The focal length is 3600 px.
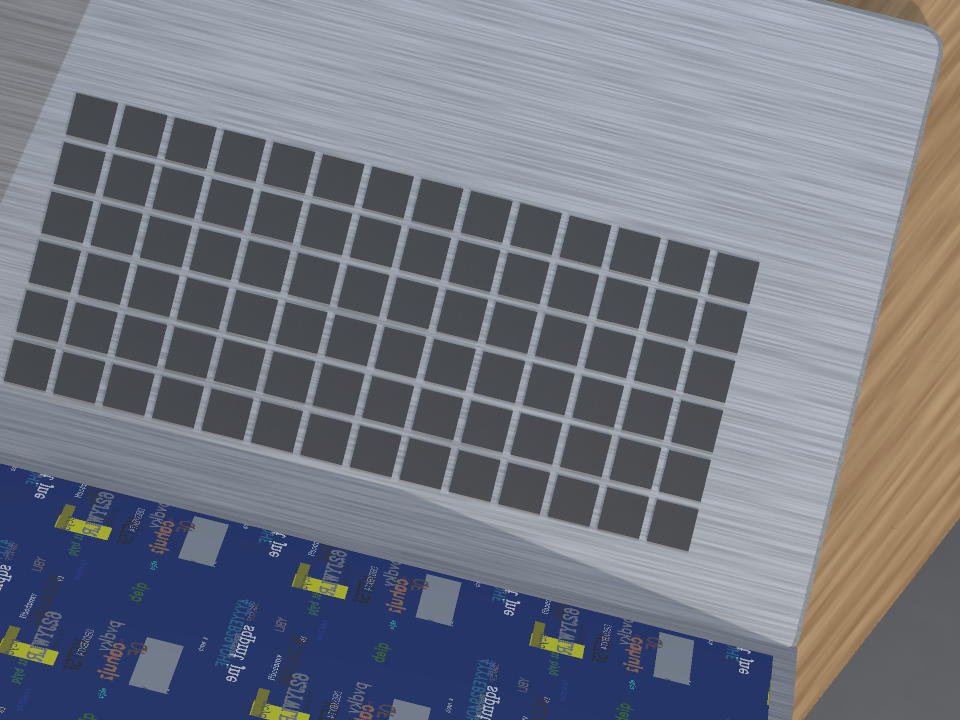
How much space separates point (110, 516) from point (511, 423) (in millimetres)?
153

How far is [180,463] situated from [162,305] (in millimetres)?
59

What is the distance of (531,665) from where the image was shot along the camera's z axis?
1288 millimetres

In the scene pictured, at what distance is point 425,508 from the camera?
134.0cm

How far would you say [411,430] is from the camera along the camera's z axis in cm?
134.1

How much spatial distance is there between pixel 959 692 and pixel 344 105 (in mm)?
814

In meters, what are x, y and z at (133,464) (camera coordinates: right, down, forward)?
(-0.129, 0.039, 1.341)

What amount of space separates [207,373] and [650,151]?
18.5 cm

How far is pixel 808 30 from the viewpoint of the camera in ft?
4.42

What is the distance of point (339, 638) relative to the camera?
1.28 meters

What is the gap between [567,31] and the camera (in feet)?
4.42

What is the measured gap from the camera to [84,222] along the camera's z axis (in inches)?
52.85

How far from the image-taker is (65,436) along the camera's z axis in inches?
52.80

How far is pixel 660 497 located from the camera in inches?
52.77

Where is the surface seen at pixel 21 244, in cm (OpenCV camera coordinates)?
(-17.1, -4.3, 134.3)

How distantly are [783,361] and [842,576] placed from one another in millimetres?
85

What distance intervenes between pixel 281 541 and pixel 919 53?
300 millimetres

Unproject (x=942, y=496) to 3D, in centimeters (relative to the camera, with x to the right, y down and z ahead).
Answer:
(17.4, 5.1, 135.4)
